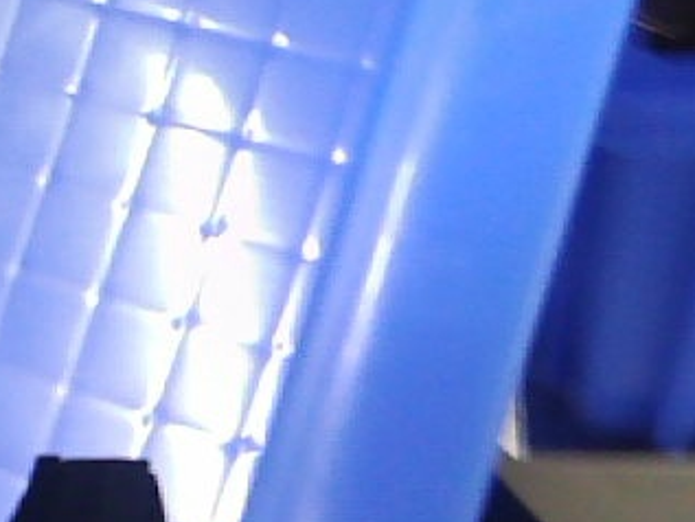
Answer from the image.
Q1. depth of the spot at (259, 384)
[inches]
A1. 9.6

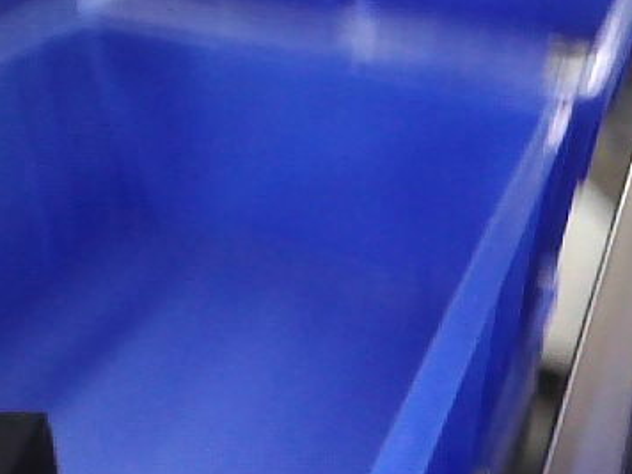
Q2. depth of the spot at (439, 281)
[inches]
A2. 22.6

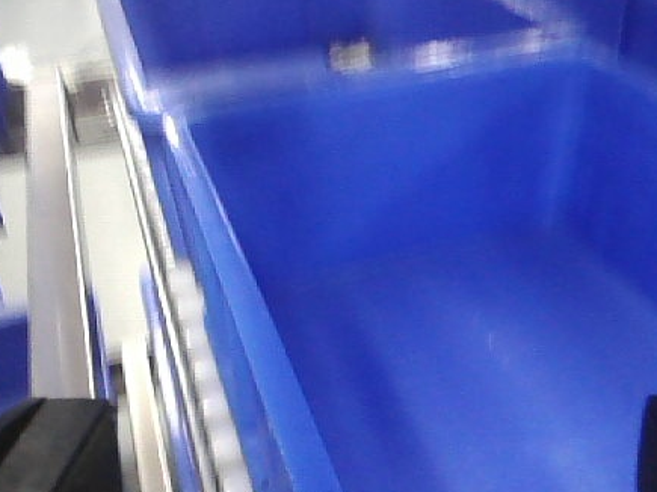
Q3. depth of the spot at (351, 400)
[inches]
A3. 19.3

